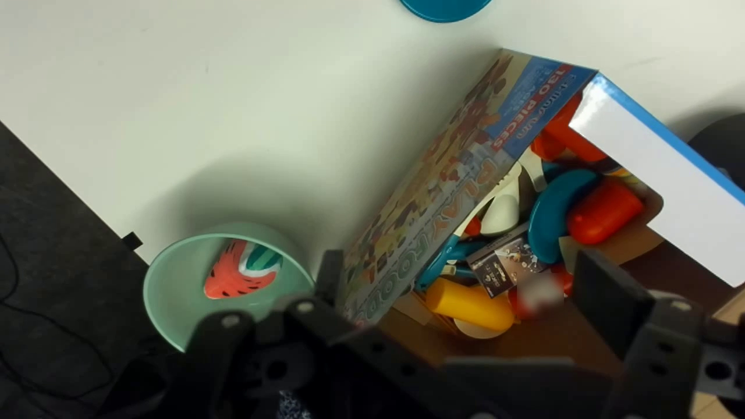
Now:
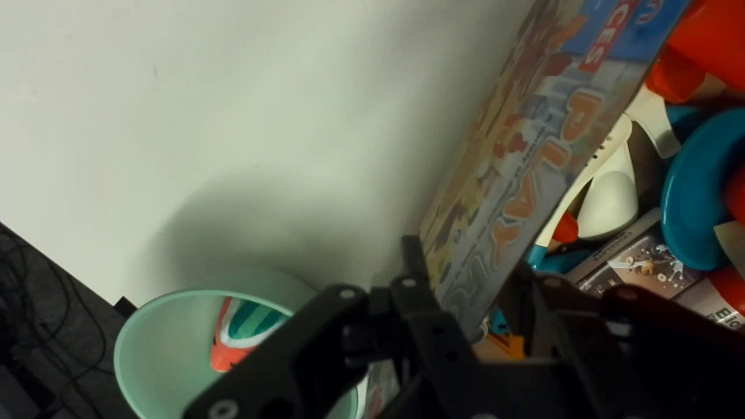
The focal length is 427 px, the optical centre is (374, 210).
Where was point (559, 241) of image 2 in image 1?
[468, 233]
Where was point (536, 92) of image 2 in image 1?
[468, 149]
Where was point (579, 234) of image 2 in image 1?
[481, 231]
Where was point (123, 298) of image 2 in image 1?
[132, 233]
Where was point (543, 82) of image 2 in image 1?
[473, 144]
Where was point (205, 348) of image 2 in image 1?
[200, 279]
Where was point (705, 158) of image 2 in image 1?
[559, 196]
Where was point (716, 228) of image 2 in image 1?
[559, 238]
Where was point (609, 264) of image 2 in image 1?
[495, 252]
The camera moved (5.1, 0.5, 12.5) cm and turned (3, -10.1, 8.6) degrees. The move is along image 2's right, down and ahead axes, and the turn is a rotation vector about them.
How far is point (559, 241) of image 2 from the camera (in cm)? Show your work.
Match in image 1: (468, 233)
Lens distortion: small
With the camera's turn undone = (468, 233) rotated by (-3, 10.1, -8.6) degrees = (556, 236)
Disparity in y = 236 - 241 = -5 px, too small to triangulate
Depth by eye ≈ 29.0 cm
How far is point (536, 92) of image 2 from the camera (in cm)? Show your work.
Match in image 1: (468, 149)
Lens distortion: small
With the camera's turn undone = (468, 149) rotated by (-3, 10.1, -8.6) degrees = (540, 149)
Disparity in y = 149 - 92 = 57 px
Pixels from centre = 149 - 210 = -61 px
Depth = (focal length * move down - pixels from centre * move ahead) / disparity = (427 * 0.5 - (-61) * 12.5) / 57 = (213.5 - (-762.5)) / 57 = 976 / 57 = 17.1 cm
